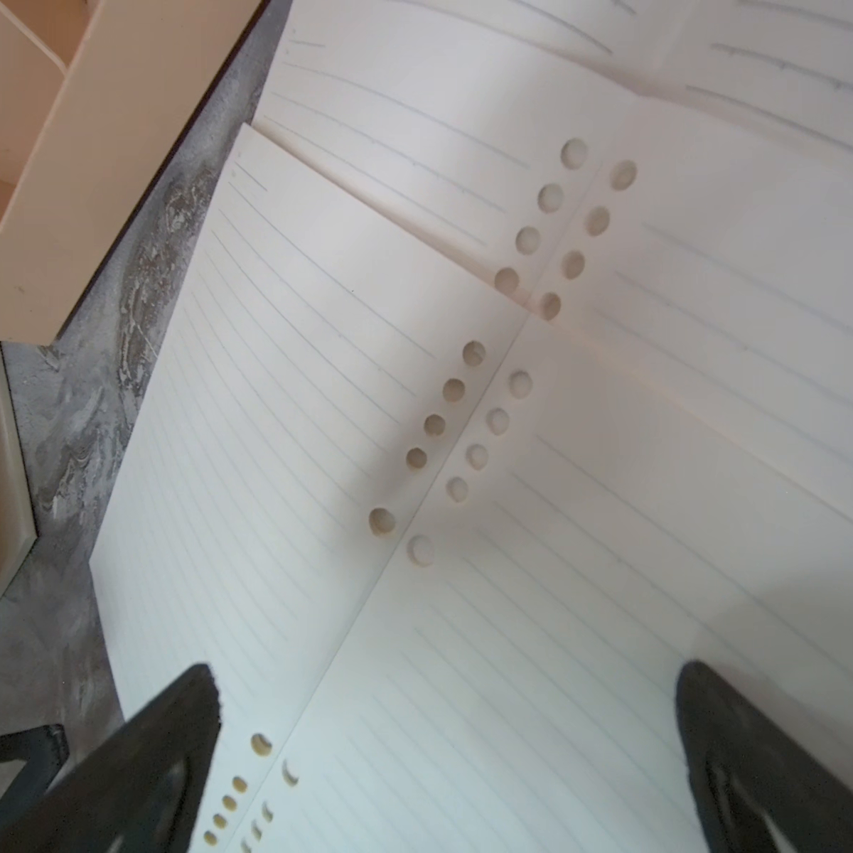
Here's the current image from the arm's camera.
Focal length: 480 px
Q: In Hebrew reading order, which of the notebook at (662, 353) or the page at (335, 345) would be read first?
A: The notebook
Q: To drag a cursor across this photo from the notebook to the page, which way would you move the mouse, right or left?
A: Left
